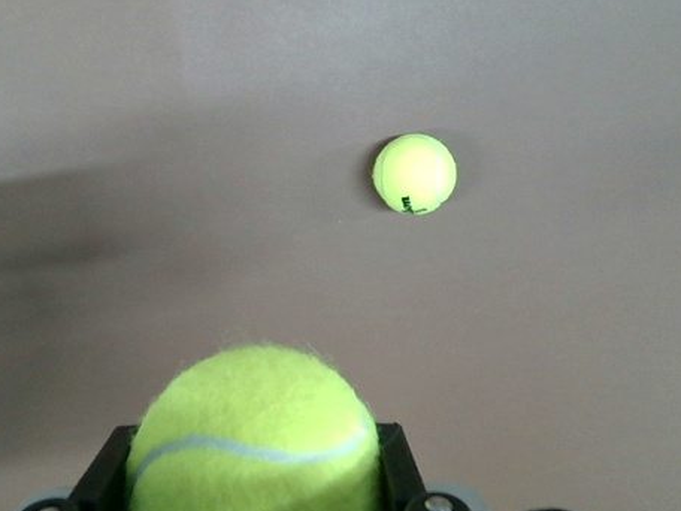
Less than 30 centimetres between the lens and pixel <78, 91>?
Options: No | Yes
No
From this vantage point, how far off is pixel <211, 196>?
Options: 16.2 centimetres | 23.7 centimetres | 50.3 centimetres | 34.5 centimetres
50.3 centimetres
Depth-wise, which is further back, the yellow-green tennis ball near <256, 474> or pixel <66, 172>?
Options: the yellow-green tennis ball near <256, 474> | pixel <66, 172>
pixel <66, 172>
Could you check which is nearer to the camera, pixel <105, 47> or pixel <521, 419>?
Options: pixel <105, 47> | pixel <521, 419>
pixel <105, 47>
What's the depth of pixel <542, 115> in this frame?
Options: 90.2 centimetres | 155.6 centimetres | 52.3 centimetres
52.3 centimetres
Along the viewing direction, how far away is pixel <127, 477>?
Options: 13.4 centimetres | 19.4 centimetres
13.4 centimetres
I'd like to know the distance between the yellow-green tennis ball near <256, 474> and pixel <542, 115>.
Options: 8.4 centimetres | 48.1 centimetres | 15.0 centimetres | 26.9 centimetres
48.1 centimetres
